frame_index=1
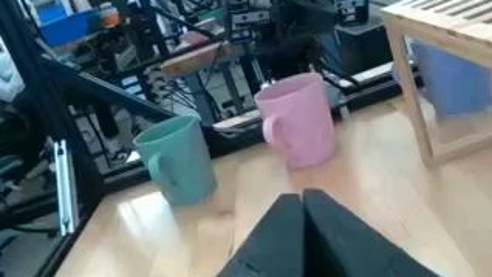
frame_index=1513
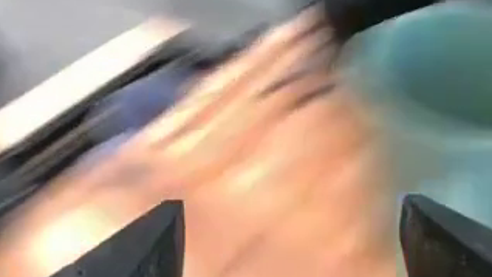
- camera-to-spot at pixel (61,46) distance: 2445 mm
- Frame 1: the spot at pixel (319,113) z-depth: 606 mm
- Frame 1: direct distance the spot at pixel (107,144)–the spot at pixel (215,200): 334 mm
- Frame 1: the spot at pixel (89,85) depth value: 791 mm
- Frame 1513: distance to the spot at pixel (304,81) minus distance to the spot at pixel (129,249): 276 mm
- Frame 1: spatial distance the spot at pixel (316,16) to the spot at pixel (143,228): 330 mm
